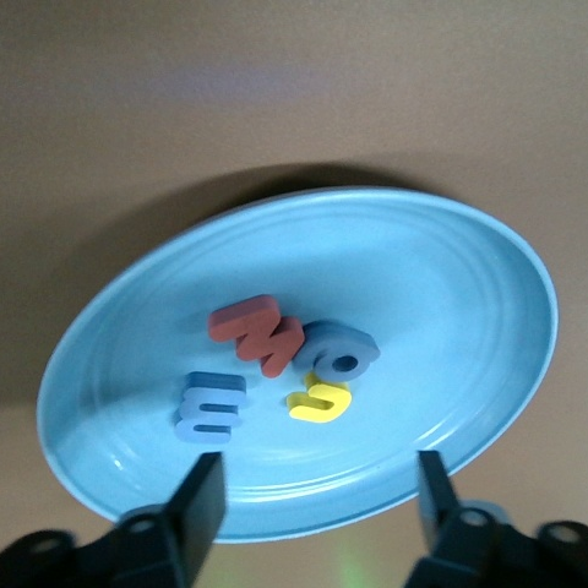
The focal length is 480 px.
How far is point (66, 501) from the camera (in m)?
0.219
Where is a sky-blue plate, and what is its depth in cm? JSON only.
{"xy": [473, 271], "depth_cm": 18.5}
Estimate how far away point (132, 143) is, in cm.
12.8
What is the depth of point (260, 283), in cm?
16.5
